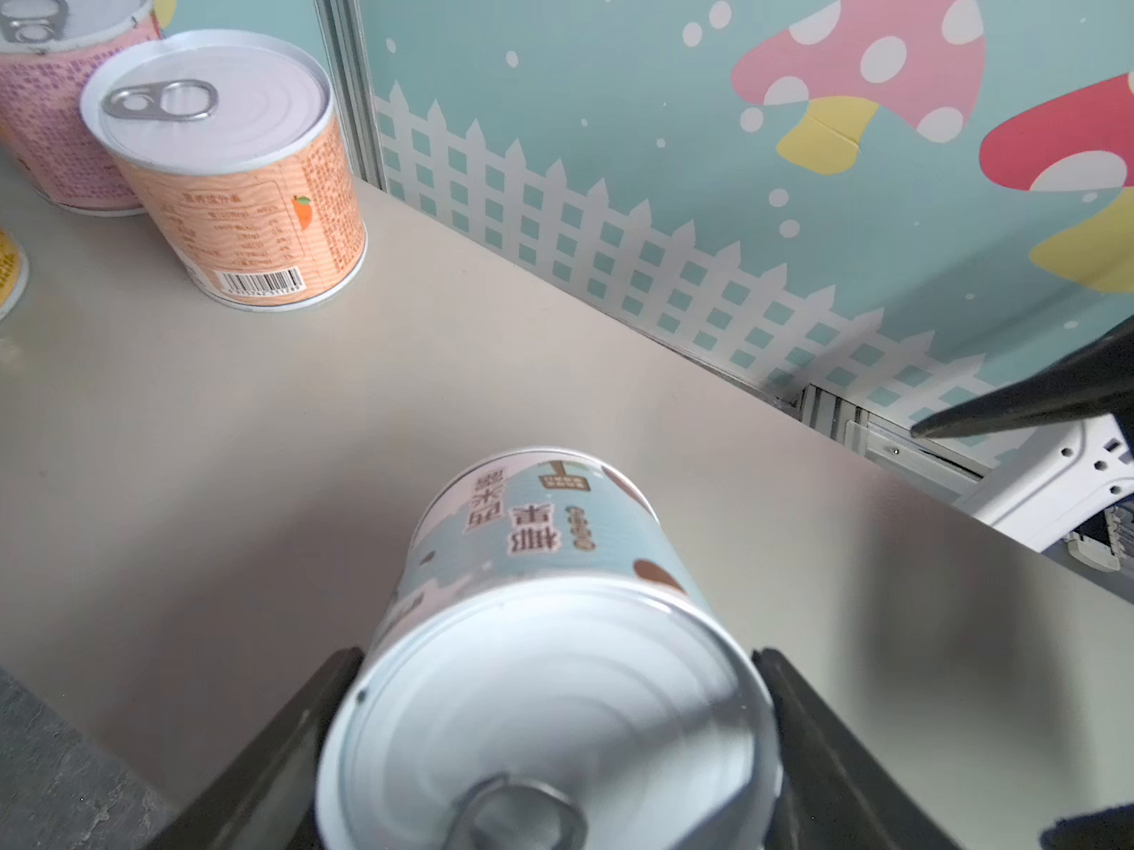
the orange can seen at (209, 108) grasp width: 0.073 m
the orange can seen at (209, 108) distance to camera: 0.159 m
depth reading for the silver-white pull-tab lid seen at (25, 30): 0.162 m
